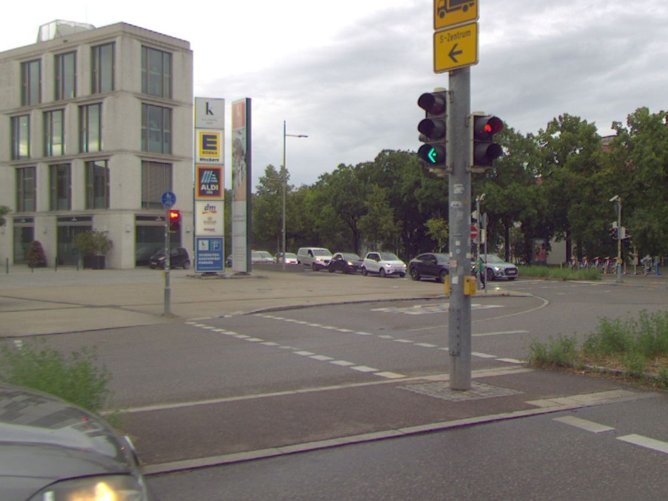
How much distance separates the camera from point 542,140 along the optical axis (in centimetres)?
6930

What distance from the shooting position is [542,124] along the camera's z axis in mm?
69895

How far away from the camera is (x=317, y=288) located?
85.5ft

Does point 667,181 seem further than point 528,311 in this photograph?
Yes

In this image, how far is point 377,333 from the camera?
13.1 m

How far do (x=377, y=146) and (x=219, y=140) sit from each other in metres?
35.9

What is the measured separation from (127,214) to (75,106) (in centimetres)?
913

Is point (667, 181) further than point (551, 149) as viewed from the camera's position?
No

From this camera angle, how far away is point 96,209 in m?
47.8

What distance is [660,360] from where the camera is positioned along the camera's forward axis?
826 centimetres

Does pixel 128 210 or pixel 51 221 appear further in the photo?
pixel 51 221

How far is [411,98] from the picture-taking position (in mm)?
7341

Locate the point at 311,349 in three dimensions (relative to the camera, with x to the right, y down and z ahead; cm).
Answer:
(-35, 152, 1070)

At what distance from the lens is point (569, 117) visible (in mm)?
70325

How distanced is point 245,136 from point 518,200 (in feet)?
89.2

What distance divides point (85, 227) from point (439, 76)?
42.9 metres

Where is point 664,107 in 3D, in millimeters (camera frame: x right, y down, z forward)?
(25936, -10767, 51187)

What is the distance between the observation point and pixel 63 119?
49.5 m

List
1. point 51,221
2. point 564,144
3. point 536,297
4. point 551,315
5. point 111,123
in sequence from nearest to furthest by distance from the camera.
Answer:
point 551,315 → point 536,297 → point 111,123 → point 51,221 → point 564,144

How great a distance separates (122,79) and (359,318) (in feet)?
121

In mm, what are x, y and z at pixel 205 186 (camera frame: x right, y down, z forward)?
(-7134, -3450, 37498)

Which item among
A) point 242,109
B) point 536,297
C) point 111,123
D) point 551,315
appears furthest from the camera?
point 111,123

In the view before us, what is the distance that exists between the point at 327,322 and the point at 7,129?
47.9 metres
